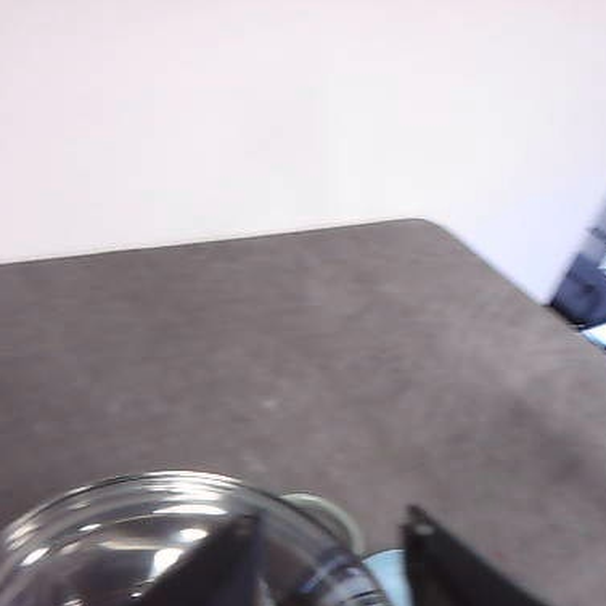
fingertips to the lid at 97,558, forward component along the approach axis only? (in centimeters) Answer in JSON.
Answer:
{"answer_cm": 22.4}
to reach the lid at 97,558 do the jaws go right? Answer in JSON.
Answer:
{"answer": false}
